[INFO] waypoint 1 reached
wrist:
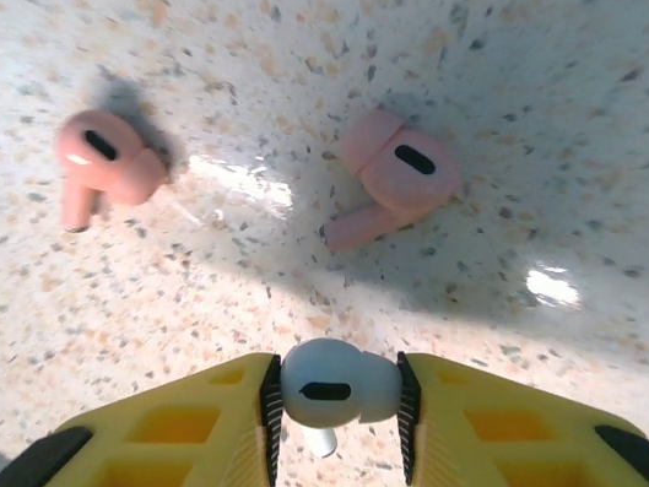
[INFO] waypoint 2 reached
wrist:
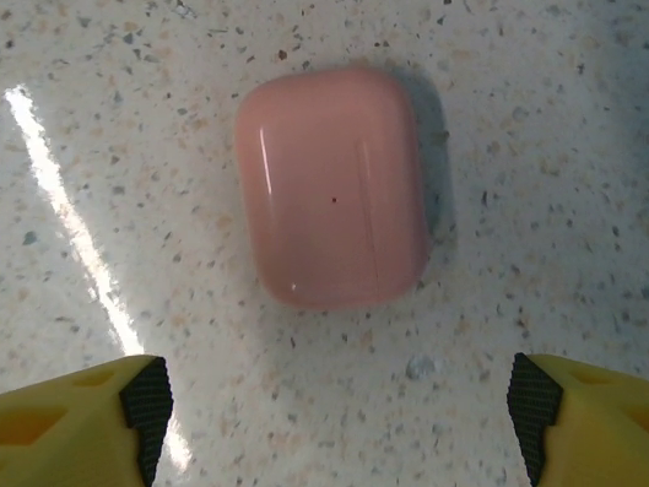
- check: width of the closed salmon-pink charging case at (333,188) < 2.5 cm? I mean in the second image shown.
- nope
